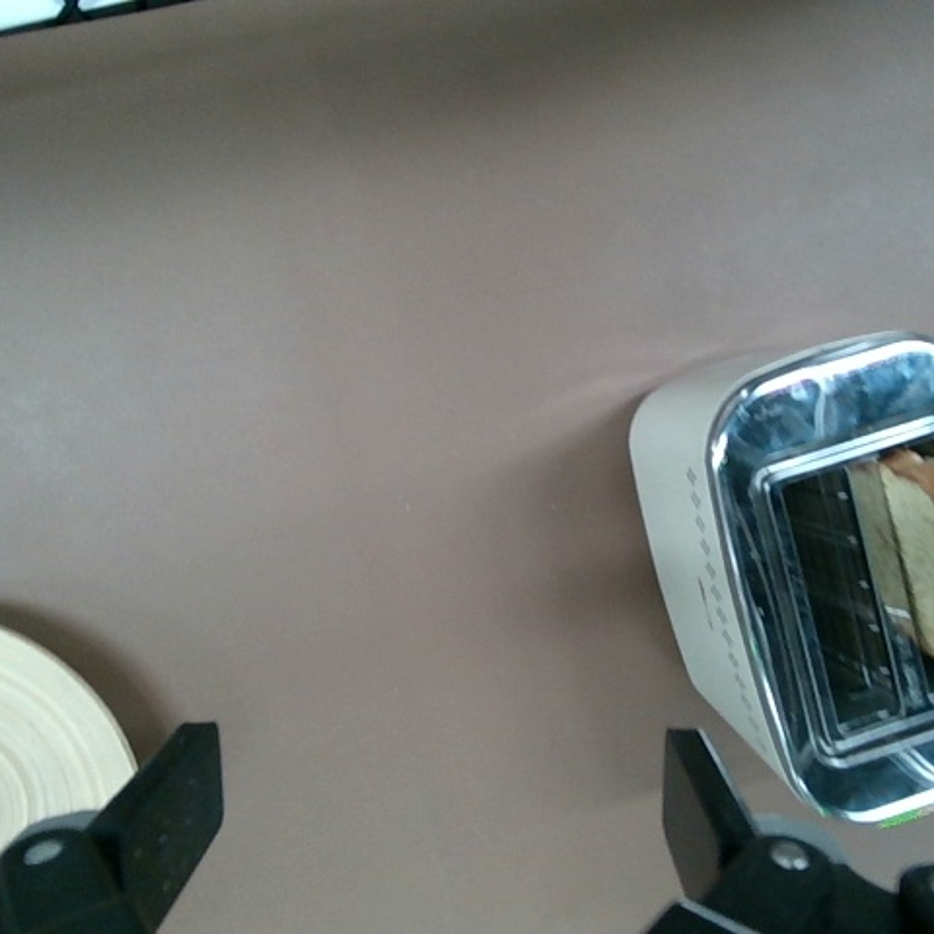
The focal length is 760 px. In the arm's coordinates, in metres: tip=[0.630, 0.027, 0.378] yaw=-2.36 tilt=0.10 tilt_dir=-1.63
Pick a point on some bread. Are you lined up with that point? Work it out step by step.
Bread: pixel (929, 534)
Going straight down, the gripper lands at: (440, 527)
Offset right in the picture ≈ 0.230 m
Offset up in the picture ≈ 0.017 m
Picture right, in the arm's axes = (cos(yaw), sin(yaw)) = (cos(-2.36), sin(-2.36)) = (-0.710, -0.704)
Picture up, in the arm's axes = (-sin(yaw), cos(yaw)) = (0.704, -0.710)
Move = offset right * picture right + offset up * picture up = 0.230 * (-0.710, -0.704) + 0.017 * (0.704, -0.710) = (-0.151, -0.174) m
Target = tip + move = (0.630, 0.027) + (-0.151, -0.174) = (0.479, -0.147) m
Length of the move = sqrt((-0.151)^2 + (-0.174)^2) = 0.230 m
Lined up (within 0.02 m)? 0.230 >= 0.02, so no
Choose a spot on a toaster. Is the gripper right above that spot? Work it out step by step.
Toaster: pixel (748, 448)
Going straight down, the gripper lands at: (440, 527)
Offset right in the picture ≈ 0.152 m
Offset up in the picture ≈ 0.058 m
Picture right, in the arm's axes = (cos(yaw), sin(yaw)) = (cos(-2.36), sin(-2.36)) = (-0.710, -0.704)
Picture up, in the arm's axes = (-sin(yaw), cos(yaw)) = (0.704, -0.710)
Move = offset right * picture right + offset up * picture up = 0.152 * (-0.710, -0.704) + 0.058 * (0.704, -0.710) = (-0.067, -0.148) m
Target = tip + move = (0.630, 0.027) + (-0.067, -0.148) = (0.563, -0.121) m
Length of the move = sqrt((-0.067)^2 + (-0.148)^2) = 0.162 m
Lined up (within 0.02 m)? 0.162 >= 0.02, so no
